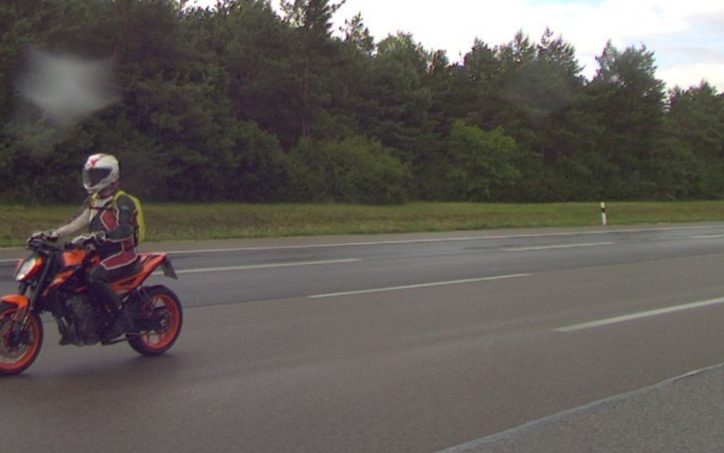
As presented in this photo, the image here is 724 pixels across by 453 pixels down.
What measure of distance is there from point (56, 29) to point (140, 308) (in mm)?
25602

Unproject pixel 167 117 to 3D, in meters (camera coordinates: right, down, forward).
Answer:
(-7.39, -4.02, 34.26)

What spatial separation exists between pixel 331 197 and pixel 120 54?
11.8 meters

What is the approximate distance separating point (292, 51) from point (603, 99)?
27.5 m

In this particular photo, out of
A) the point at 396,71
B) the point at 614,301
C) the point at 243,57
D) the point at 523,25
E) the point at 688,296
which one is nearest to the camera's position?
the point at 614,301

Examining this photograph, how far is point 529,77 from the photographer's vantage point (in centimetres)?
6588

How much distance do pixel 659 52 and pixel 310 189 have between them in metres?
40.1

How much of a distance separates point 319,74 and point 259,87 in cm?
387

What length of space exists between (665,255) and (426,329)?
14.4 m

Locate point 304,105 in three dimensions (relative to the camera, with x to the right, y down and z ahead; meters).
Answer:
(-3.01, -5.94, 46.90)

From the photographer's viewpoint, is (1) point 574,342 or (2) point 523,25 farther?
(2) point 523,25

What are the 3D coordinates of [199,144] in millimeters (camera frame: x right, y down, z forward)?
(-6458, -3164, 35920)

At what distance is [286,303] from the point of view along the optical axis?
11.7 metres

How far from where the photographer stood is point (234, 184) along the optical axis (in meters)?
39.4

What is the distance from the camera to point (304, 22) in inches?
1817

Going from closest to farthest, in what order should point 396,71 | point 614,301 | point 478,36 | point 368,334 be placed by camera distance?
point 368,334 < point 614,301 < point 396,71 < point 478,36

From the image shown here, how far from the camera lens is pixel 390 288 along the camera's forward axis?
1393cm

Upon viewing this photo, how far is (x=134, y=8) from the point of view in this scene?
119 ft

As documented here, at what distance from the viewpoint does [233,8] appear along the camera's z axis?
201 feet

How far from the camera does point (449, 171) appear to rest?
6155 centimetres

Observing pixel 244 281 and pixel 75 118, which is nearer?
pixel 244 281

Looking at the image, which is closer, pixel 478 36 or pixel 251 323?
pixel 251 323

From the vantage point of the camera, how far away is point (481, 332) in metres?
9.74
